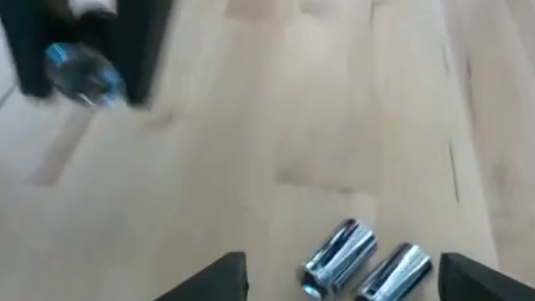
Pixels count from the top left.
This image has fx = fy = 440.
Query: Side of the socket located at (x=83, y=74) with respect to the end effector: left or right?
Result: Should be left.
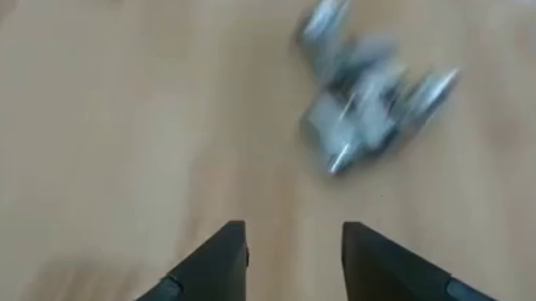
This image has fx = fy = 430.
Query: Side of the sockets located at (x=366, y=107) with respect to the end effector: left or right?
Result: Should be right.
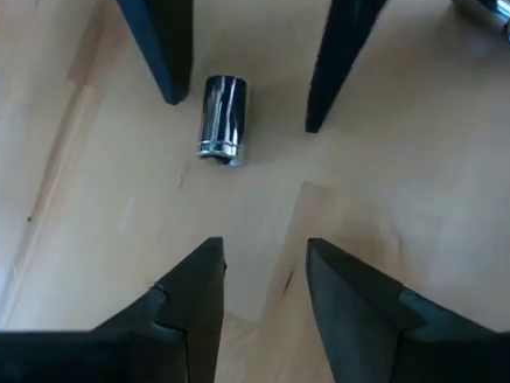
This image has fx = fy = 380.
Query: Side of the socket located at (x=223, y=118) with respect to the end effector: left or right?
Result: Should be left.
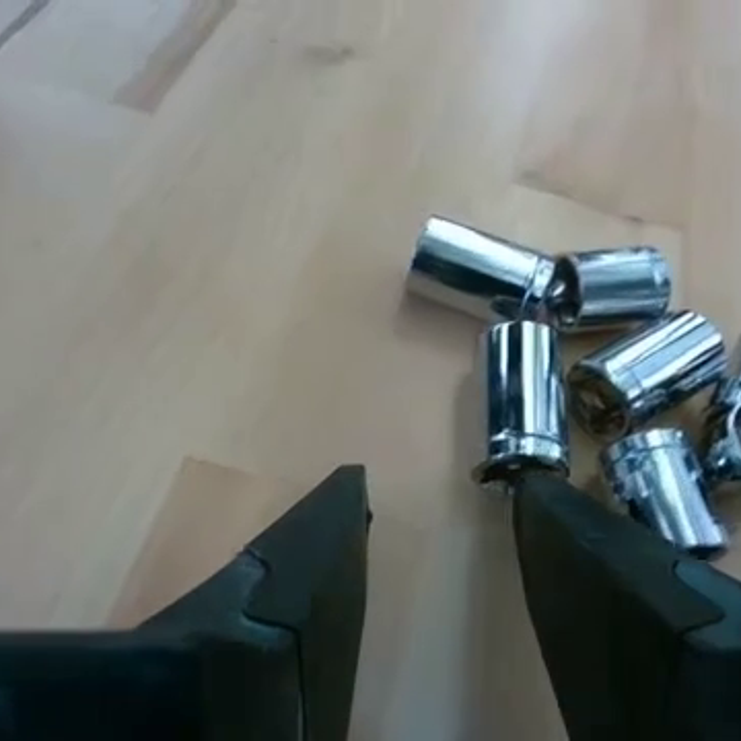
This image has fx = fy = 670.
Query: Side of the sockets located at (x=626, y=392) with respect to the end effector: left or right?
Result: Should be right.
